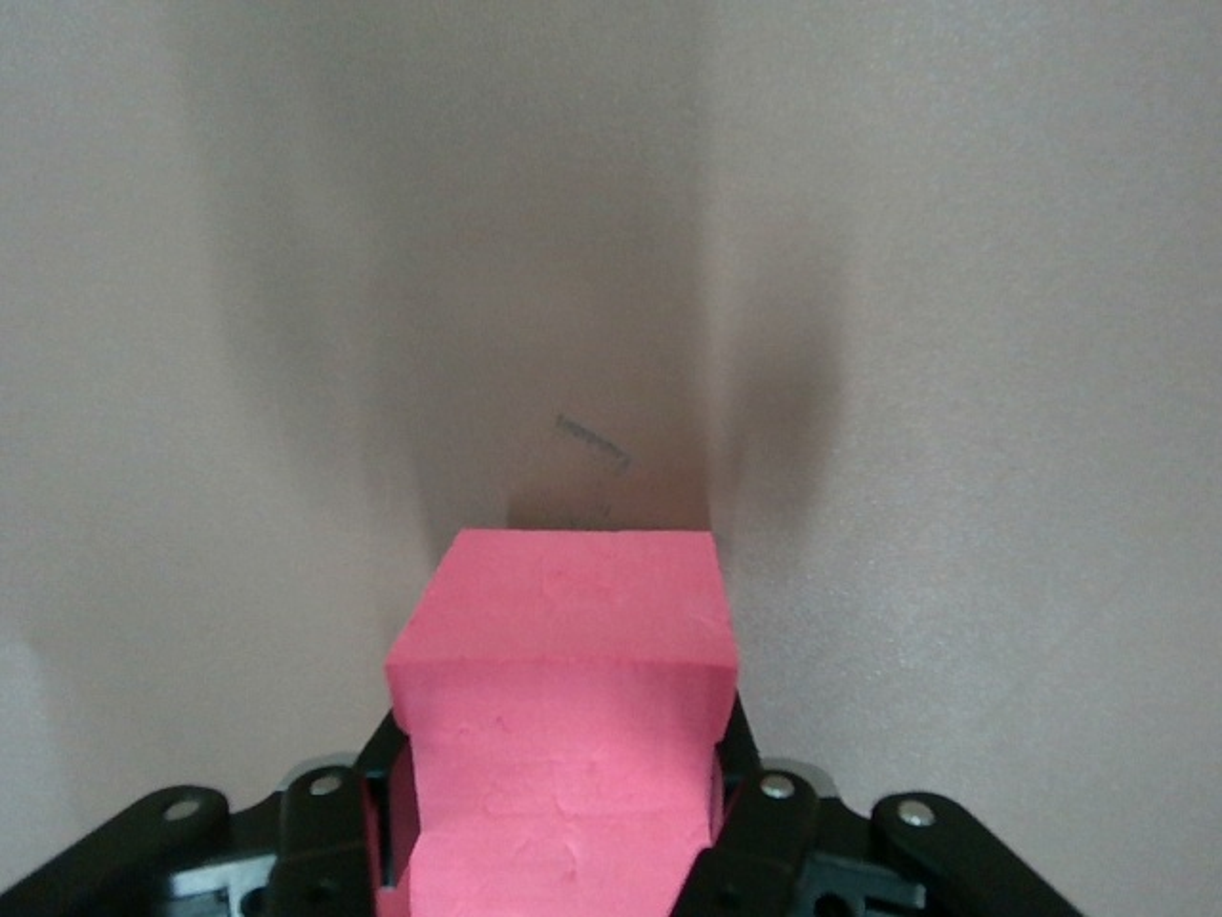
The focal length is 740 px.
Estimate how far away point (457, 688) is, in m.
0.13
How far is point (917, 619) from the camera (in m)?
0.18
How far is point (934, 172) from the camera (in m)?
0.15
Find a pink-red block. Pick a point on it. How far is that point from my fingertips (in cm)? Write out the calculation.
Where the fingertips would meet: pixel (570, 746), depth ~ 16.4 cm
Pink-red block: pixel (562, 667), depth ~ 12.4 cm
Forward = object depth - fingertip depth = 12.4 - 16.4 = -4.0 cm
Right of the fingertips ~ 0.1 cm
Down from the fingertips ~ -2.8 cm
Straight-line distance = sqrt(forward**2 + right**2 + down**2) = sqrt((-4.0)**2 + 0.1**2 + (-2.8)**2) = 4.9 cm
